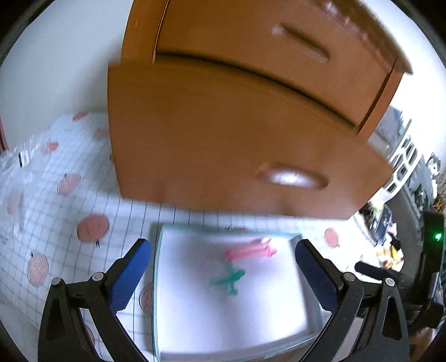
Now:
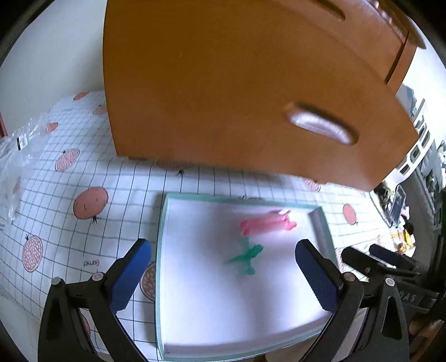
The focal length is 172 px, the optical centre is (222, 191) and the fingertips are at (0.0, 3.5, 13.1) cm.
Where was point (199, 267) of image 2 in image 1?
[190, 288]
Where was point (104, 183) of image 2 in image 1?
[105, 211]
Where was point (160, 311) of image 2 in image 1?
[157, 324]
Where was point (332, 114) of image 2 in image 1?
[302, 169]
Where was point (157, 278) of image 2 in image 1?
[154, 296]
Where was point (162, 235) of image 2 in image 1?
[159, 261]
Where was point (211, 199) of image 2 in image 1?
[200, 230]
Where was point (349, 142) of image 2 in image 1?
[318, 188]
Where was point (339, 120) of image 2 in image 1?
[309, 173]
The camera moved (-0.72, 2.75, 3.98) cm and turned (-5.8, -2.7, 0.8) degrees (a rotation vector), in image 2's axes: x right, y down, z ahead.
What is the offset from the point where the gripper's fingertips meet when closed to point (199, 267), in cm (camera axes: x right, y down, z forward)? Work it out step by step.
In image 1: (190, 288)
Lens distortion: too large to triangulate
Estimated depth ≈ 21.8 cm
Right of the camera ≈ -3.1 cm
Down from the camera ≈ 10.6 cm
Offset = (right, down, depth) − fingertips = (-3.1, 10.6, 21.8) − (0.0, 3.5, 13.1) = (-3.1, 7.1, 8.7) cm
Would the fingertips close on that exact spot? no
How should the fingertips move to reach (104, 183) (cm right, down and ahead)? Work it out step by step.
In image 1: (105, 211)
Lens distortion: too large to triangulate
Estimated depth ≈ 25.2 cm
Right of the camera ≈ -21.1 cm
Down from the camera ≈ -1.4 cm
Offset = (right, down, depth) − fingertips = (-21.1, -1.4, 25.2) − (0.0, 3.5, 13.1) = (-21.1, -4.9, 12.1) cm
Would the fingertips close on that exact spot? no
